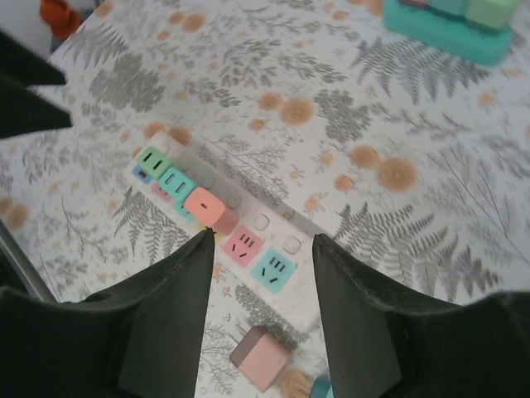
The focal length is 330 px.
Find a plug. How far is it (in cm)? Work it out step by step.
Position in the image: (201, 203)
Edges: (189, 196), (234, 228)
Apparent span = sqrt((234 - 189)^2 + (228 - 196)^2) = 55 px
Physical span: about 5.7 cm
Distance from the camera = focal length * physical span / apparent span = 330 * 5.7 / 55 = 34.2 cm
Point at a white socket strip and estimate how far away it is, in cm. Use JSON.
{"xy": [295, 302], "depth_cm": 30.7}
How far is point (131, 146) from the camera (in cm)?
47.2
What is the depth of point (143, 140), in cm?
47.0
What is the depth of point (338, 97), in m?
0.410
